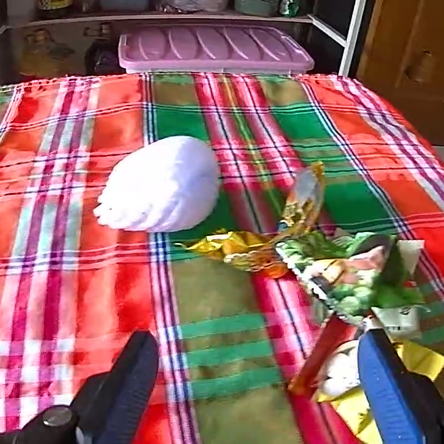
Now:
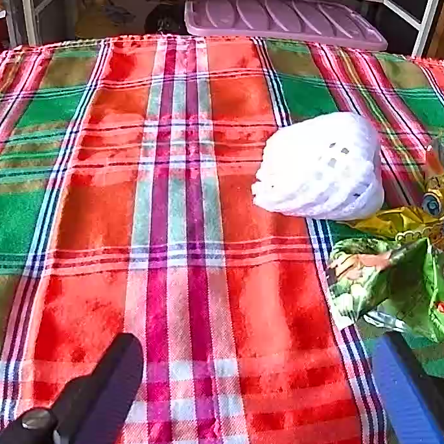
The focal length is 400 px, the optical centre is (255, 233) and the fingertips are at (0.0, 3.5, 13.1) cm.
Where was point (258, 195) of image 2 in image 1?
[102, 216]
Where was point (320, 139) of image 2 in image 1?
[150, 165]
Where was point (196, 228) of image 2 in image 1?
[58, 241]
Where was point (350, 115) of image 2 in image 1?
[185, 140]
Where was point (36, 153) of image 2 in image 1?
out of view
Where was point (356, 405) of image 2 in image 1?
[164, 377]
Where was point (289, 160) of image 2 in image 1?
[127, 185]
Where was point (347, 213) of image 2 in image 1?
[167, 226]
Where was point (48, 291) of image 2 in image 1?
out of view
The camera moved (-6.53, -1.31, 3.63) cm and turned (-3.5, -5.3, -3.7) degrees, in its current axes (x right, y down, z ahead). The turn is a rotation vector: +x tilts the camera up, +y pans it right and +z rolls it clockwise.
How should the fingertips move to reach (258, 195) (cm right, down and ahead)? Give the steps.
Match in image 1: (102, 216)
Lens distortion: too large to triangulate
Depth by eye ≈ 17.5 cm
Right of the camera = (x - centre x) * depth / focal length = (258 - 255) * 17.5 / 400 = 0.1 cm
Down from the camera = (y - centre y) * depth / focal length = (195 - 233) * 17.5 / 400 = -1.7 cm
From the fingertips = (right, down, depth) - fingertips = (0.1, -1.7, 17.5) - (0.0, 3.5, 13.1) = (0.1, -5.2, 4.4) cm
Would the fingertips close on that exact spot? no
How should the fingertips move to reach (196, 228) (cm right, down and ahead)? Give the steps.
Match in image 1: (58, 241)
Lens distortion: too large to triangulate
Depth by eye ≈ 18.4 cm
Right of the camera = (x - centre x) * depth / focal length = (196 - 255) * 18.4 / 400 = -2.7 cm
Down from the camera = (y - centre y) * depth / focal length = (228 - 233) * 18.4 / 400 = -0.2 cm
From the fingertips = (right, down, depth) - fingertips = (-2.7, -0.2, 18.4) - (0.0, 3.5, 13.1) = (-2.7, -3.7, 5.3) cm
Would the fingertips close on that exact spot? no
